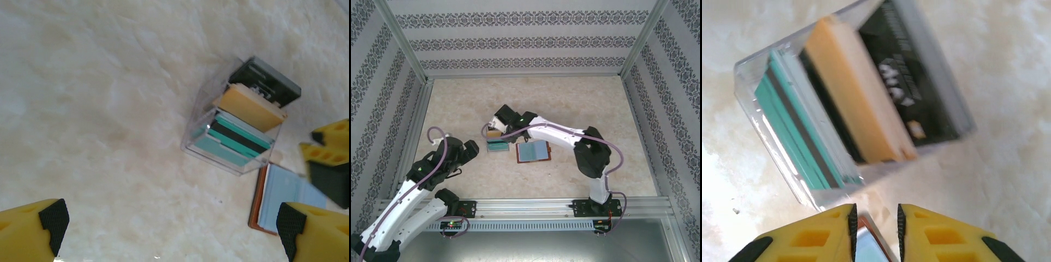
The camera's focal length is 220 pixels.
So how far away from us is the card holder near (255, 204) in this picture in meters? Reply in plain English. Its depth is about 0.313 m.
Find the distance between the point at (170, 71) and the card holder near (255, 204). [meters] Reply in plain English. They're about 0.225 m apart.
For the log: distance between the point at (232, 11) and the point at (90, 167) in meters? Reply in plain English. roughly 0.324 m
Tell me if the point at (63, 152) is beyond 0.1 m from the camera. yes
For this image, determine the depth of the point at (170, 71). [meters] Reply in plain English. About 0.287 m.
